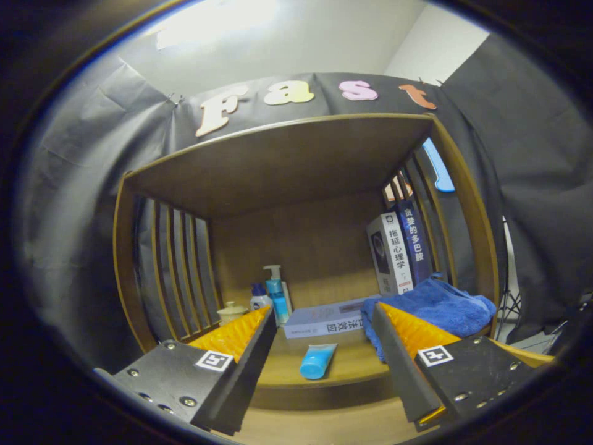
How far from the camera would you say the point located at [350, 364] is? 22.2 cm
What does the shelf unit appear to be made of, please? Wood
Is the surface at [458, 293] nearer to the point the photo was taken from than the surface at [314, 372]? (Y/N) N
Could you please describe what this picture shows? A two-jawed gripper reaches towards an open shelf unit holding books, bottles, a tube, a box and a crumpled cloth, with colourful letters above it.
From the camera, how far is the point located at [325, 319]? 38.9 cm
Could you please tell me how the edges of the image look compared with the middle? Dark and vignetted
